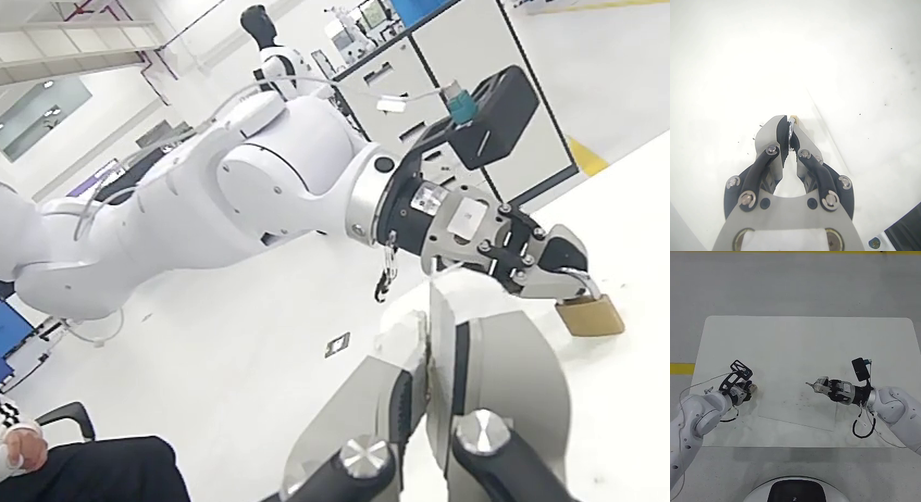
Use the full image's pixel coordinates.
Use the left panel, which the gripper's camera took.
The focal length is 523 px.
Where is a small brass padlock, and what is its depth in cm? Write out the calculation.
Position in the image: (588, 315)
Edge pixels: (563, 322), (619, 315)
Size in the image = sqrt((619 - 563)^2 + (322 - 315)^2) = 56 px
True size ≈ 4.0 cm
Distance = focal length * true size / size in the image = 523 * 4.0 / 56 = 37.4 cm
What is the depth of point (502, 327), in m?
0.100
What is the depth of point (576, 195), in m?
0.589
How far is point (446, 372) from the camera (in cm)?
10.5
